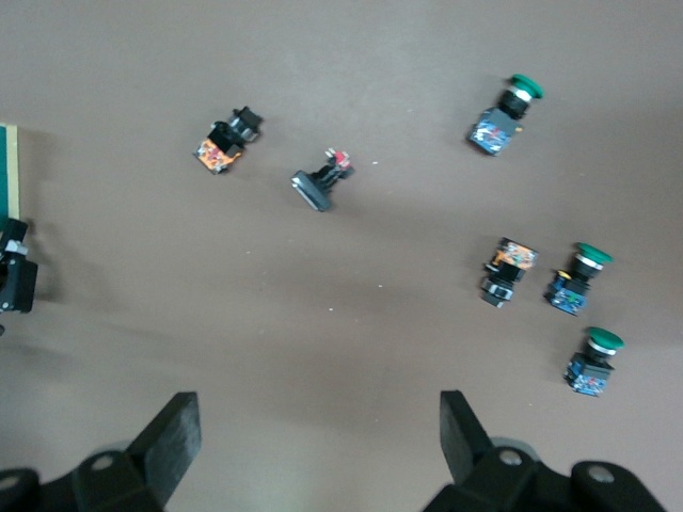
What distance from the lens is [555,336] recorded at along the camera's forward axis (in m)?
0.509

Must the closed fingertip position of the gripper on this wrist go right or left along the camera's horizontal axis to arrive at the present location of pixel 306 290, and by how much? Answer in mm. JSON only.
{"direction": "left", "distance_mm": 35}

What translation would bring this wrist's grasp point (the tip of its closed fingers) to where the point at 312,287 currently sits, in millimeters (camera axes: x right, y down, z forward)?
(-28, -23, 340)

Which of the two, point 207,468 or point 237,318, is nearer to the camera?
point 237,318

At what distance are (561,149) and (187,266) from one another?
45.2 cm

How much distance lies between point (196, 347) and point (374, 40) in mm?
421

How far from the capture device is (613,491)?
9.0 cm

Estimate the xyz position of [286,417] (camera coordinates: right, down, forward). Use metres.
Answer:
(-0.078, 0.216, 0.555)

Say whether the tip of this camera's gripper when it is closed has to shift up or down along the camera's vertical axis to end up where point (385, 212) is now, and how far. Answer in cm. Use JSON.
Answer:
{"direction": "up", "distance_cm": 11.1}

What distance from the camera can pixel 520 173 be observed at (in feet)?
1.504

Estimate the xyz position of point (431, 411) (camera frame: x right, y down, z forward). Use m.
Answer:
(0.115, 0.203, 0.544)

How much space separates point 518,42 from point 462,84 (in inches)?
2.69

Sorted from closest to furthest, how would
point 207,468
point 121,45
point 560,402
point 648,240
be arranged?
point 121,45, point 648,240, point 560,402, point 207,468

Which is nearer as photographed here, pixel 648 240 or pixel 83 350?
pixel 648 240

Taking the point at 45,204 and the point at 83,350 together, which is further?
the point at 83,350

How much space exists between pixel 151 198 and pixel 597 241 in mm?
522

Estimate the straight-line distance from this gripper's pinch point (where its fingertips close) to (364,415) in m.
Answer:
0.416

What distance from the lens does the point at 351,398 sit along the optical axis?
0.543 metres

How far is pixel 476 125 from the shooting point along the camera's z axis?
439mm

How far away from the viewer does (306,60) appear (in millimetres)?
435

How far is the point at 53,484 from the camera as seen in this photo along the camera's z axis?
104 millimetres

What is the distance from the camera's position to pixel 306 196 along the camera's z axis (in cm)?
44.6

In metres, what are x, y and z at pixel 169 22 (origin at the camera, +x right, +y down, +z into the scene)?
(-0.184, -0.247, 0.430)

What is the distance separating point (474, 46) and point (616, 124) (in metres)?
0.176

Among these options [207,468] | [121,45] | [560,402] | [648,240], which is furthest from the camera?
[207,468]

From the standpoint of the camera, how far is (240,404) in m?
0.552

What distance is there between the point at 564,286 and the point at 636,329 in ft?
0.421
